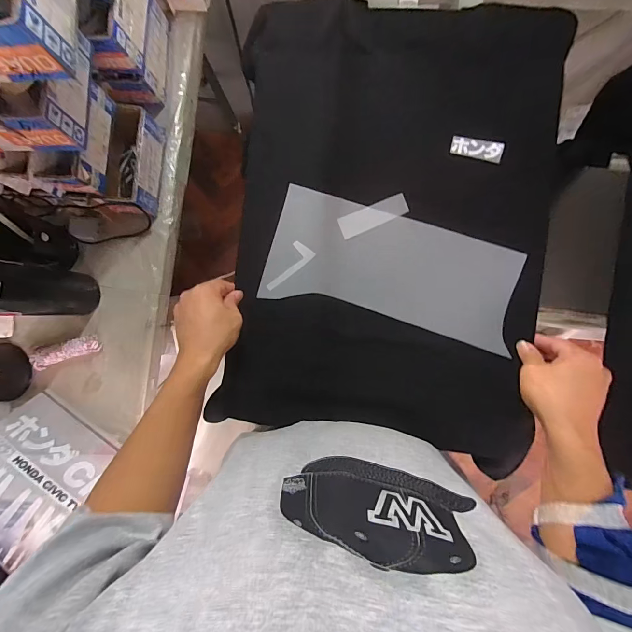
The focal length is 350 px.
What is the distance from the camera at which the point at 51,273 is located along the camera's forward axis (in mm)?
604

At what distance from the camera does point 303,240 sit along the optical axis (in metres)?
0.47

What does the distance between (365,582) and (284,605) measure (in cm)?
4.8

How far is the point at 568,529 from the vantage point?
0.34 m

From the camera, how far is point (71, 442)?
0.59 meters

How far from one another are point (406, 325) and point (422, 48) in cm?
36.5

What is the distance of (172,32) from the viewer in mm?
629

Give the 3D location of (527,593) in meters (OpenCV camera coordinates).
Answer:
(0.121, 0.159, 0.205)

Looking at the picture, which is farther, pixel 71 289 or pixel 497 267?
pixel 71 289

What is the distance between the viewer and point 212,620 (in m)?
0.16

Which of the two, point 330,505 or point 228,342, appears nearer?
point 330,505

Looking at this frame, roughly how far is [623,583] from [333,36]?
2.211 feet

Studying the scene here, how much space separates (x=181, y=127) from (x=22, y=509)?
70.5 cm

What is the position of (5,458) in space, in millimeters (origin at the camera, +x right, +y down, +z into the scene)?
(-511, 234, 554)

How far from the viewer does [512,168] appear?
18.26 inches

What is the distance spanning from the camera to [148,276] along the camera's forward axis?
2.061 ft

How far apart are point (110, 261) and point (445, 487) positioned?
64.0 cm

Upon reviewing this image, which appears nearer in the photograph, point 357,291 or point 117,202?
point 357,291

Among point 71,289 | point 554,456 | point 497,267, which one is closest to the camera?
point 554,456

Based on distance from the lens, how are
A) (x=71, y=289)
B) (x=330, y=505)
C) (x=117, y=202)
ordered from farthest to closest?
(x=71, y=289) → (x=117, y=202) → (x=330, y=505)

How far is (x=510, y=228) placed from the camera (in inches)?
18.21

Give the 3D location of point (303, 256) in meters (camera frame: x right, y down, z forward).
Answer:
(-0.017, -0.082, 0.476)

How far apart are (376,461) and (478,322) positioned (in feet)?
0.77
